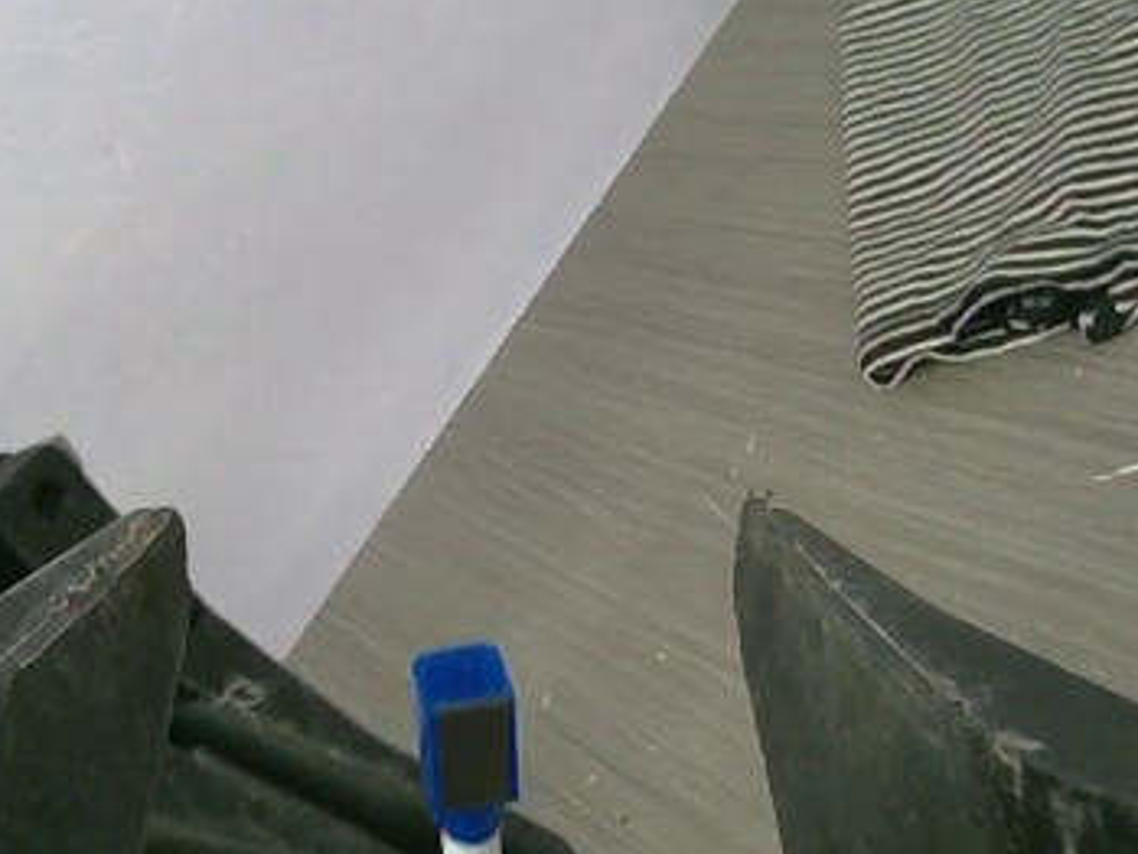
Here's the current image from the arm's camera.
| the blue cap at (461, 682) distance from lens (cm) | 18 |
